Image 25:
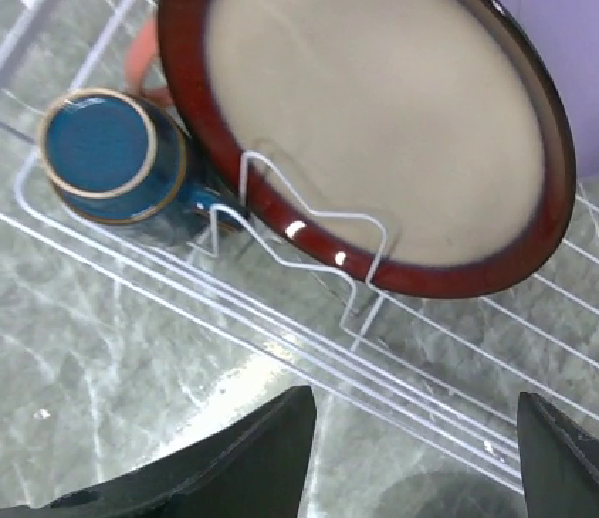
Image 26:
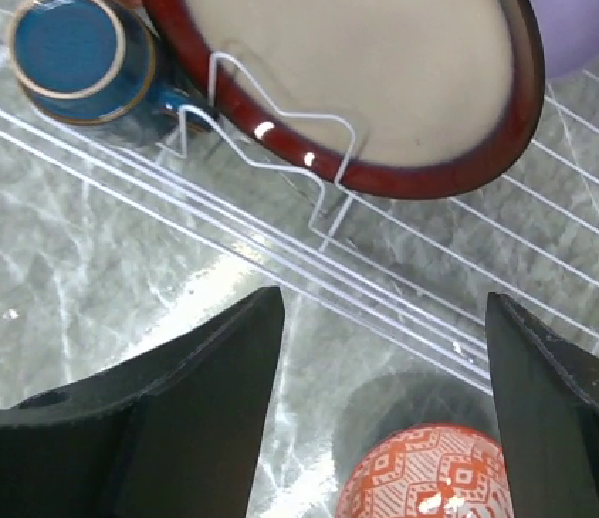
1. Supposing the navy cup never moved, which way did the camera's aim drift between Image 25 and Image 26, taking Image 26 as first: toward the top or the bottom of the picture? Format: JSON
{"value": "the top"}
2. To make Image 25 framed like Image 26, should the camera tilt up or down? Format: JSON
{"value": "down"}
